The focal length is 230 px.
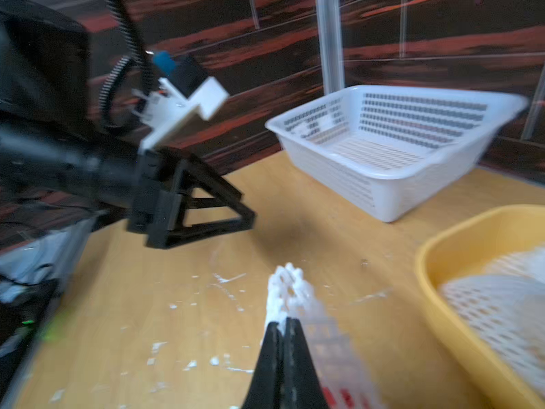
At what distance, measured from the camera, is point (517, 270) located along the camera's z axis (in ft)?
0.704

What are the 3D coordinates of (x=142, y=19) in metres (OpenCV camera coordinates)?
(-0.270, -0.360, 0.479)

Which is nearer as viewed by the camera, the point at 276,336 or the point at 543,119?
the point at 276,336

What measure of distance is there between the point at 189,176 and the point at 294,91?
0.577 metres

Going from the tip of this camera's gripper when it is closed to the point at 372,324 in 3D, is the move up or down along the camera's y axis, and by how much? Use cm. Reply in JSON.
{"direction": "down", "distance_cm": 6.5}

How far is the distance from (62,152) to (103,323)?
250mm

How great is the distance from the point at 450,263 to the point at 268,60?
0.591m

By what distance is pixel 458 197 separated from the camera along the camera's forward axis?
1.102ft

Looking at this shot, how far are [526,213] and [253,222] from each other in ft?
0.860

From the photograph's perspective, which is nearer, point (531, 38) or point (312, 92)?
point (531, 38)

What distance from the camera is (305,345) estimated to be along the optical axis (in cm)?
8.0

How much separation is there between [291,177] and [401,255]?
27.9cm

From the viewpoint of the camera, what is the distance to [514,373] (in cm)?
14.2

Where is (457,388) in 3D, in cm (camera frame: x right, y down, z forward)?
(14.9, 13.8, 18.1)

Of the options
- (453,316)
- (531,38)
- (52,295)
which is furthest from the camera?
(52,295)

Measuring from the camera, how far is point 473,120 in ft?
1.174

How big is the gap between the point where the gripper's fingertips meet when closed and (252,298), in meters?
0.210

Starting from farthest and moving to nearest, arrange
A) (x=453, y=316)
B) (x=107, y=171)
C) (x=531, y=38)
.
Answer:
(x=531, y=38)
(x=107, y=171)
(x=453, y=316)

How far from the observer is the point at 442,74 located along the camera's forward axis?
0.407 meters

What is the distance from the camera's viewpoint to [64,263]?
0.461 m

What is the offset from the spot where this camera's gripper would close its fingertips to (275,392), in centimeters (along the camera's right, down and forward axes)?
(-0.2, -0.2, -3.2)

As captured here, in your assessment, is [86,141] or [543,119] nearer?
[86,141]

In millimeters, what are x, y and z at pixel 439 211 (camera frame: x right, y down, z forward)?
(242, 9, 325)

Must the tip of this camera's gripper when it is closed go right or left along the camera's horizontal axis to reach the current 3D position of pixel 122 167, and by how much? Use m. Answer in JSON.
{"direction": "left", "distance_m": 0.127}

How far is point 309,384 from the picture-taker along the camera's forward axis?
0.211 feet

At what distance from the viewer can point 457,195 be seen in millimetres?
339

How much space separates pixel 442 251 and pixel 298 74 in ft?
1.935
